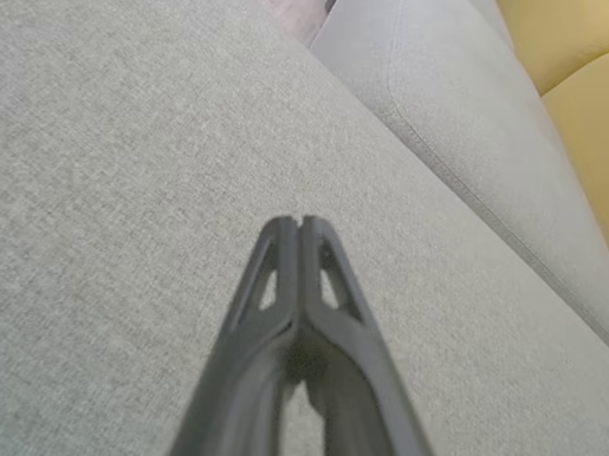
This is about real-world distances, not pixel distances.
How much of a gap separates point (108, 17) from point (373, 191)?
0.556 ft

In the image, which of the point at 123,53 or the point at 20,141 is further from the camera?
the point at 123,53

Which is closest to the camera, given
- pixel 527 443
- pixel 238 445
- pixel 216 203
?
pixel 238 445

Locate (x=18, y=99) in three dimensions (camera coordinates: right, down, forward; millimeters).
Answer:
(-96, -43, 188)

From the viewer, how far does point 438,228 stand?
0.377 metres

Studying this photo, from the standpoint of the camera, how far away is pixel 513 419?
0.302m

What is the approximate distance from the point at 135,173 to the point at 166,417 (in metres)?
0.087

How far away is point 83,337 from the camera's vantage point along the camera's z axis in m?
0.164

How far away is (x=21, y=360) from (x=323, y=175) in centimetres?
18.5

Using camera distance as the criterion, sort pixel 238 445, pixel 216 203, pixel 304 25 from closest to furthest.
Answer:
pixel 238 445
pixel 216 203
pixel 304 25

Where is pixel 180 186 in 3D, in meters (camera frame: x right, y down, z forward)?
(-0.048, -0.016, 0.221)

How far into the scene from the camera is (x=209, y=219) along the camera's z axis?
223 mm

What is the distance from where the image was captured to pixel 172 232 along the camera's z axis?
0.677ft

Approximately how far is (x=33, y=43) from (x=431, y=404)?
0.220 metres

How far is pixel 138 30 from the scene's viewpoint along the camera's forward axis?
0.258 meters

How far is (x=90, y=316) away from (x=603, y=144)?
1.331 m

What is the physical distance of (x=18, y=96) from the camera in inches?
7.43

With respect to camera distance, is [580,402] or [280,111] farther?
[580,402]

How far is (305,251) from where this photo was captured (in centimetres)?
8.9

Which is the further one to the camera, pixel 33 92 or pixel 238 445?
pixel 33 92

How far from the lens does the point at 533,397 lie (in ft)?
1.097

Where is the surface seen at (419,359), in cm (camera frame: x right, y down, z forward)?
(5.3, 6.1, 27.2)

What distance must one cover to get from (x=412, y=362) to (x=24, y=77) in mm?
198
